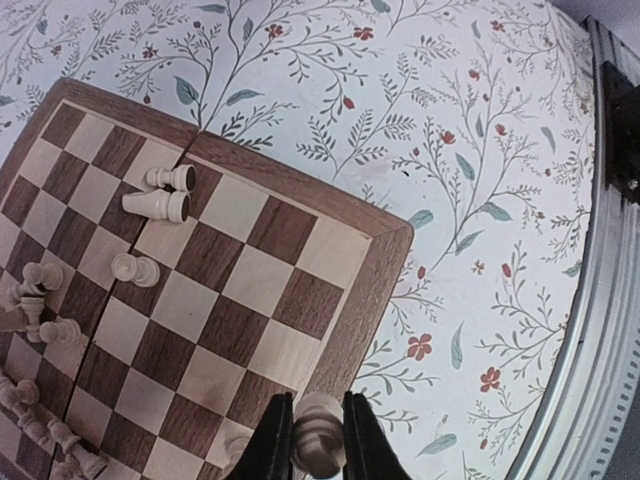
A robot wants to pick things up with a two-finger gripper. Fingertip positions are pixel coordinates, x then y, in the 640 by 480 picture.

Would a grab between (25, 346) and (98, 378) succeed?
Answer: No

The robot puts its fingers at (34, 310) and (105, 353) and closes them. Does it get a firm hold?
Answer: Yes

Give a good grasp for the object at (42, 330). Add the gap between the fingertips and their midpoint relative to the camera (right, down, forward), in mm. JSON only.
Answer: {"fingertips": [[64, 299], [72, 364]], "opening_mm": 37, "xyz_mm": [-142, 55, 153]}

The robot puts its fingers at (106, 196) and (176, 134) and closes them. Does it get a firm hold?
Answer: No

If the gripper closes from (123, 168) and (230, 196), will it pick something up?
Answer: Yes

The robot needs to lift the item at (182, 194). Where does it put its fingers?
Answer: [[105, 186], [228, 206]]

